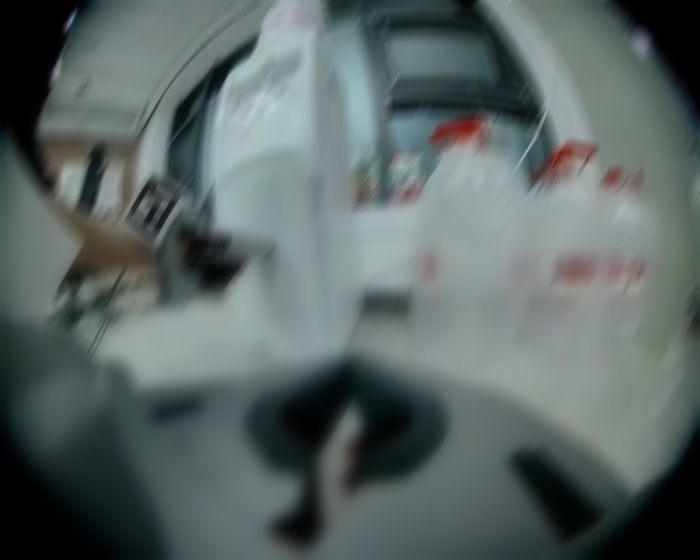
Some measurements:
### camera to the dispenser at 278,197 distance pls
10.9 inches

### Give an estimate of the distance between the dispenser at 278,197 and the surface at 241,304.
11.4 inches

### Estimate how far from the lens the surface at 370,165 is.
28.1 inches

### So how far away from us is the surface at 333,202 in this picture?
13.3 inches

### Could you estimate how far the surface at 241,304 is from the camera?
15.1 inches

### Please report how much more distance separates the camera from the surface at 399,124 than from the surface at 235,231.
14.6 inches

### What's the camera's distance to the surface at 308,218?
10.7 inches

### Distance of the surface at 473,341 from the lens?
10.6 inches

